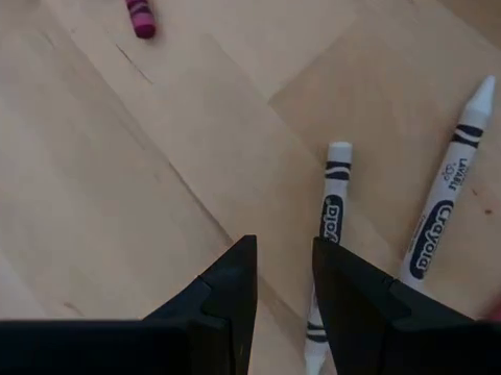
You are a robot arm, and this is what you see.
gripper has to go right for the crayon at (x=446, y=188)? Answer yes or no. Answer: yes
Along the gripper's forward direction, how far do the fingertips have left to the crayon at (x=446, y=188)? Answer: Around 15 millimetres forward.
